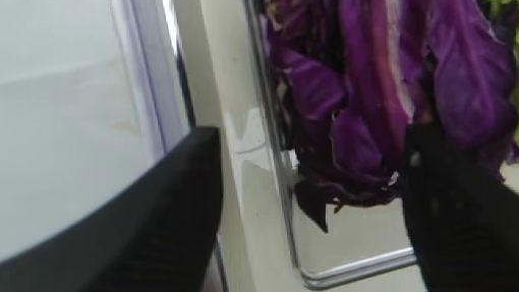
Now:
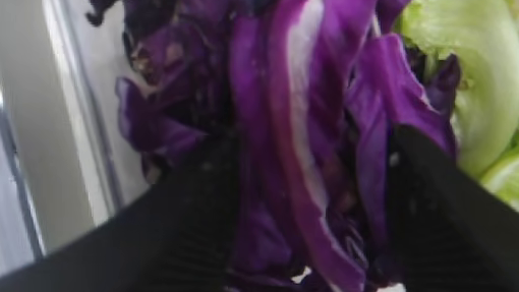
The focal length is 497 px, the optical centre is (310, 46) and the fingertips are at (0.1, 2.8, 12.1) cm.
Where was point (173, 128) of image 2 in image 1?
[294, 56]
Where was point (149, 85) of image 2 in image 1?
[277, 23]
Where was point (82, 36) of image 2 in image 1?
out of view
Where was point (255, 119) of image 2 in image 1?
[358, 45]
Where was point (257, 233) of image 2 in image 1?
[356, 140]
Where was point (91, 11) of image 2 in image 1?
out of view
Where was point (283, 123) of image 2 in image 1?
[382, 45]
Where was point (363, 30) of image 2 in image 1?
out of view
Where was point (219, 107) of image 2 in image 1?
[328, 40]
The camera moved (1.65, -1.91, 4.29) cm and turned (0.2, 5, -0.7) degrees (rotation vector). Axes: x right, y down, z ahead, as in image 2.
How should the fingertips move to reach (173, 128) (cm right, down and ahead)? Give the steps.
Same point in image 1: (294, 56)
Lens distortion: small
With the camera's turn undone = (294, 56) rotated by (-0.2, -5, 0.7) degrees = (250, 57)
Shift in x = 250 − 173 = 77 px
Pixels from centre = 250 − 310 = -60 px
Depth = (focal length × move right − pixels from centre × move ahead) / shift = (497 × 1.65 − (-60) × 4.29) / 77 = (820.05 − (-257.4)) / 77 = 1077.45 / 77 = 14.0 cm
Right of the camera = (x − centre x) × depth / focal length = (173 − 310) × 14.0 / 497 = -3.9 cm
Down from the camera = (y − centre y) × depth / focal length = (128 − 46) × 14.0 / 497 = 2.3 cm
From the fingertips = (right, down, depth) − fingertips = (-3.9, 2.3, 14.0) − (0.1, 2.8, 12.1) = (-4.0, -0.5, 1.9) cm
Would the fingertips close on that exact spot? no
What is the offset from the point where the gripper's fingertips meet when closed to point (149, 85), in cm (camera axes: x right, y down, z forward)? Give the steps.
Same point in image 1: (277, 23)
Lens distortion: small
With the camera's turn undone = (277, 23) rotated by (-0.2, -5, 0.7) degrees = (233, 24)
Shift in x = 233 − 149 = 84 px
Pixels from centre = 233 − 310 = -77 px
Depth = (focal length × move right − pixels from centre × move ahead) / shift = (497 × 1.65 − (-77) × 4.29) / 84 = (820.05 − (-330.33)) / 84 = 1150.38 / 84 = 13.7 cm
Right of the camera = (x − centre x) × depth / focal length = (149 − 310) × 13.7 / 497 = -4.4 cm
Down from the camera = (y − centre y) × depth / focal length = (85 − 46) × 13.7 / 497 = 1.1 cm
From the fingertips = (right, down, depth) − fingertips = (-4.4, 1.1, 13.7) − (0.1, 2.8, 12.1) = (-4.5, -1.7, 1.6) cm
Would the fingertips close on that exact spot? no
